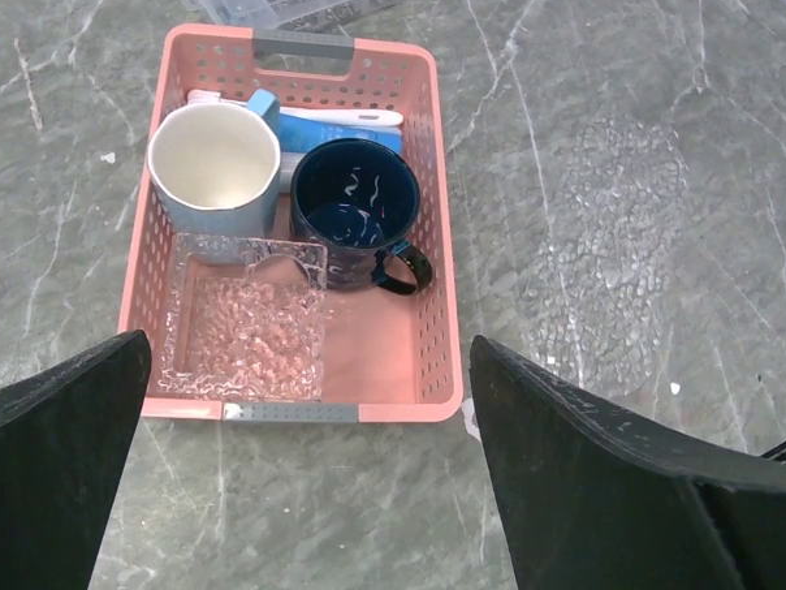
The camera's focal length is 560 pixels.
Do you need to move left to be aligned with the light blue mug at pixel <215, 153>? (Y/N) Y
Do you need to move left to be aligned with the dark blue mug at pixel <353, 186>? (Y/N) N
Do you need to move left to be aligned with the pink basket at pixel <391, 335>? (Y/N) N
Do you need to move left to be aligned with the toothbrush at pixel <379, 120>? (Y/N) N
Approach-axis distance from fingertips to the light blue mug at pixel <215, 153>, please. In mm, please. 224 mm from the fingertips.
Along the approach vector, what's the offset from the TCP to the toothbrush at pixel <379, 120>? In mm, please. That'd be 339 mm.
